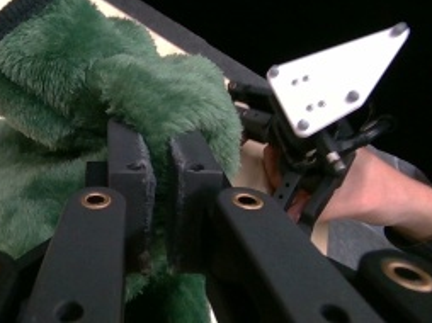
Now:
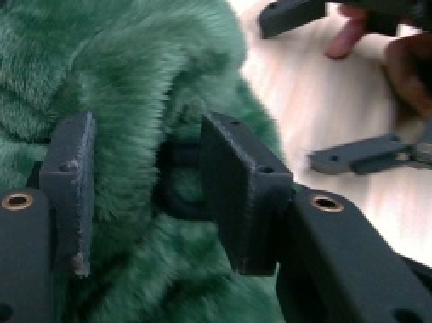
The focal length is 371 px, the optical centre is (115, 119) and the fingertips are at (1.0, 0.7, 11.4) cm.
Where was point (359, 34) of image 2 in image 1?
[244, 140]
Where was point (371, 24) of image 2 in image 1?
[249, 135]
